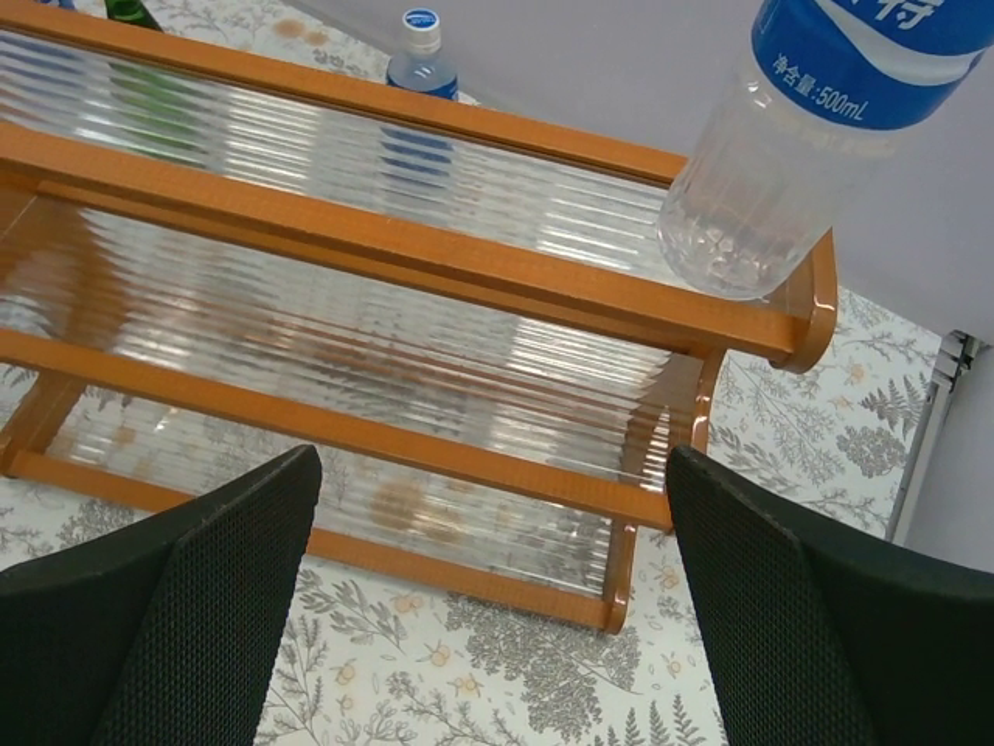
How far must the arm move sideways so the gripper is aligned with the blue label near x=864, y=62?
right 10.5 cm

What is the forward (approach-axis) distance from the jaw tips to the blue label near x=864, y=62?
9.7 cm

